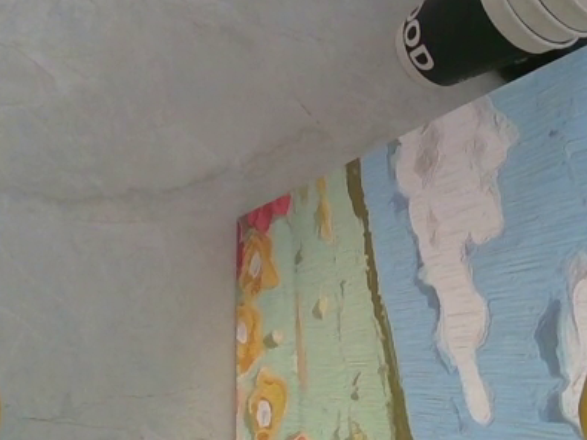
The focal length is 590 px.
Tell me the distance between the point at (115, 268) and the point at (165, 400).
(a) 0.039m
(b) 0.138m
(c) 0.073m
c
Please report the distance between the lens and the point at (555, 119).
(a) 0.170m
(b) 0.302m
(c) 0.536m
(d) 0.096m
a
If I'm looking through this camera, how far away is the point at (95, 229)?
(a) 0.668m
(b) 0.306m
b
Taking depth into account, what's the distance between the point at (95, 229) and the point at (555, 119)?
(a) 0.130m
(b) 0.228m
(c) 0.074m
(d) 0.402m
b
